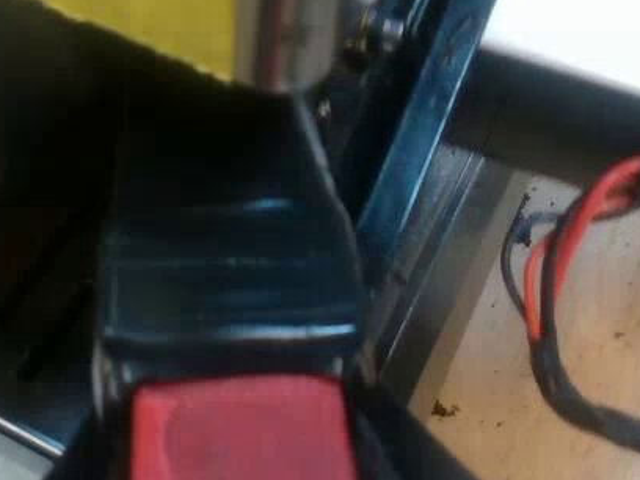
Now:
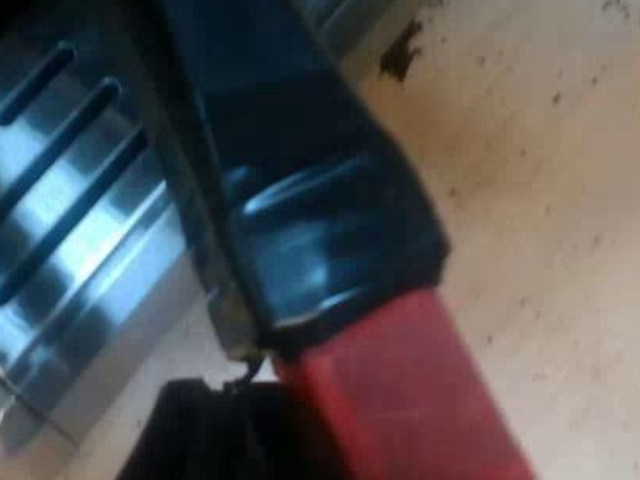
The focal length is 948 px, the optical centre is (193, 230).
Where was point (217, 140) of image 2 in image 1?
moved
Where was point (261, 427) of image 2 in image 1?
on the gripper
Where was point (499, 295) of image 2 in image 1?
out of view
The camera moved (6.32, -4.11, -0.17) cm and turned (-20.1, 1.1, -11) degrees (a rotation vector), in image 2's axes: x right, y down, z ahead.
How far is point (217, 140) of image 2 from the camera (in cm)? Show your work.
Match in image 1: it moved, so can't triangulate
Estimated depth ≈ 10.8 cm
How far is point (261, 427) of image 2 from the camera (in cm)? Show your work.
Match in image 1: it moves with the camera, so can't triangulate
Estimated depth ≈ 10.0 cm
